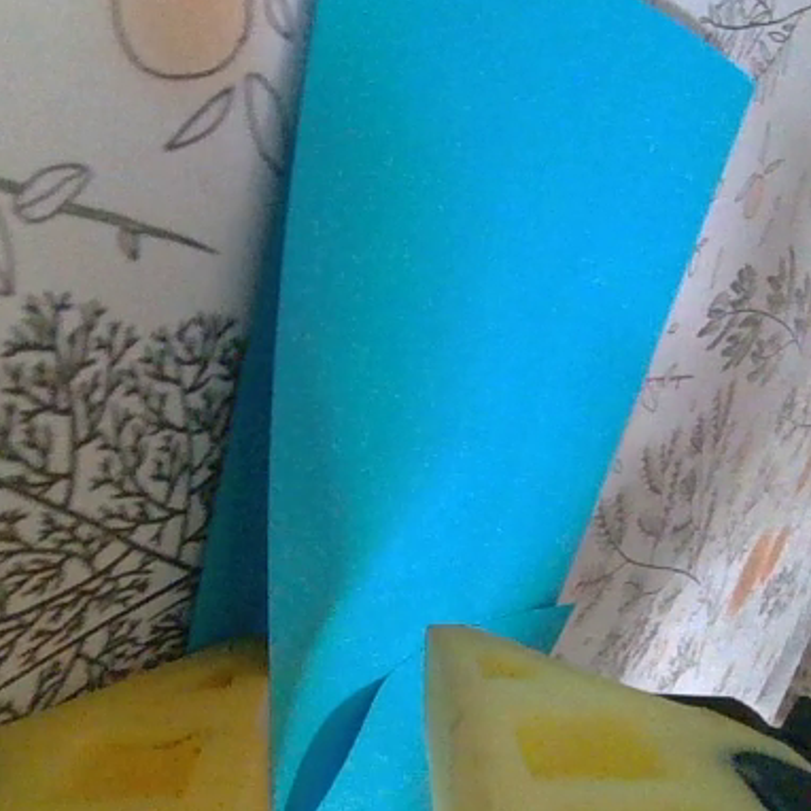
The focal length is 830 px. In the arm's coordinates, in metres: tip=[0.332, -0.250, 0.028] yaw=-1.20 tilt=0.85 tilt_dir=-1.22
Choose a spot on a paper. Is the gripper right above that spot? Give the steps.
Paper: at (506, 281)
Going straight down, the gripper lands at: (305, 634)
Offset right in the picture ≈ 0.038 m
Offset up in the picture ≈ 0.035 m
Picture right, in the arm's axes = (cos(yaw), sin(yaw)) = (cos(-1.20), sin(-1.20)) = (0.362, -0.932)
Picture up, in the arm's axes = (-sin(yaw), cos(yaw)) = (0.932, 0.362)
Move = offset right · picture right + offset up · picture up = 0.038 · (0.362, -0.932) + 0.035 · (0.932, 0.362) = (0.046, -0.023) m
New position = tip + move = (0.332, -0.250) + (0.046, -0.023) = (0.378, -0.273) m
Length of the move = √(0.046² + (-0.023)²) = 0.051 m
Lined up (within 0.02 m)? 0.051 ≥ 0.02, so no
